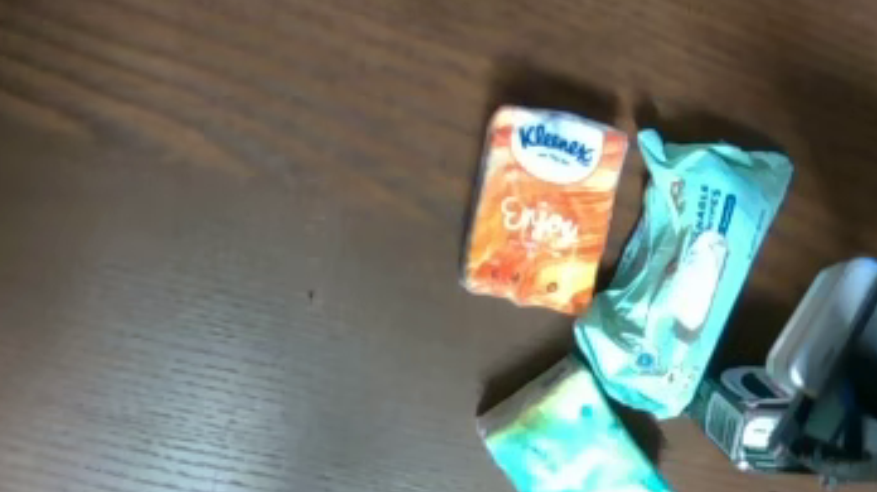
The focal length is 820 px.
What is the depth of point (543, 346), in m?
0.357
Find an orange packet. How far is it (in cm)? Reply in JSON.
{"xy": [553, 155], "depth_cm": 31.3}
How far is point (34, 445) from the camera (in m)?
0.324
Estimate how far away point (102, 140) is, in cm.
30.9
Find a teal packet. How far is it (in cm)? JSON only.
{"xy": [653, 321], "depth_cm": 32.8}
